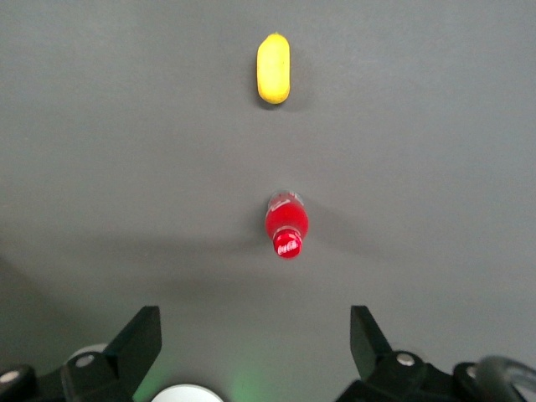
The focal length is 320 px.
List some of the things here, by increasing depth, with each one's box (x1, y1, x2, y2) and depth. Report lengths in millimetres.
- red soda bottle: [265, 191, 308, 259]; 349 mm
- yellow oblong object: [257, 33, 291, 104]; 400 mm

